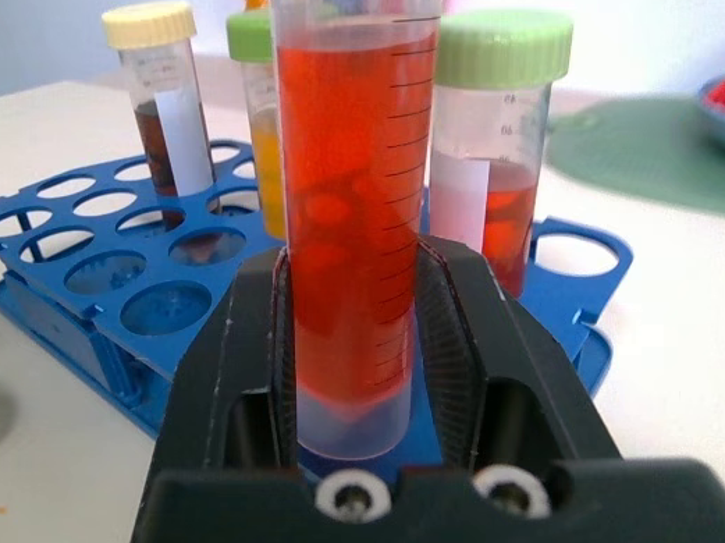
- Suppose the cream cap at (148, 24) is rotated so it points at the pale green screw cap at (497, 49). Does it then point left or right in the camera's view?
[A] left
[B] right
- B
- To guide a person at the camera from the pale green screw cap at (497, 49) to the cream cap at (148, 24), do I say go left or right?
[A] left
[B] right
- A
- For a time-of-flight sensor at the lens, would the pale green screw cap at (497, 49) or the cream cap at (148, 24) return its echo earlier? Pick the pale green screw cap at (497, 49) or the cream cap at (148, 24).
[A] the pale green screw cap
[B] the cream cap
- A
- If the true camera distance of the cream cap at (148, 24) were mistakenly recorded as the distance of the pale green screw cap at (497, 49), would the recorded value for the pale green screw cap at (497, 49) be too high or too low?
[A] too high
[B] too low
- A
